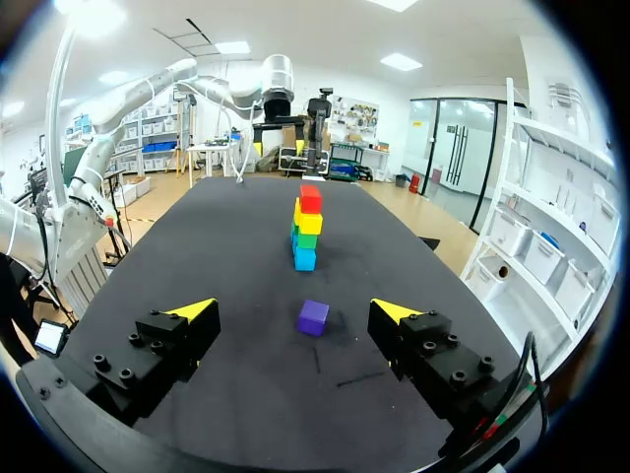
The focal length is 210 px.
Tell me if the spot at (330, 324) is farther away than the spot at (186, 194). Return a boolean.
False
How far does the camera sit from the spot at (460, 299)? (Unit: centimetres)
Roughly 28.1 cm
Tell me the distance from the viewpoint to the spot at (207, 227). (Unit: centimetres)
Roughly 43.3 cm
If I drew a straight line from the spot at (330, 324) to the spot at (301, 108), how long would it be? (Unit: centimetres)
Roughly 466.3 cm
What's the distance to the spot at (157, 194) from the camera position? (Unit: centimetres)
Roughly 272.4 cm
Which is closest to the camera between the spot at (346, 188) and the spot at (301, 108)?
The spot at (346, 188)
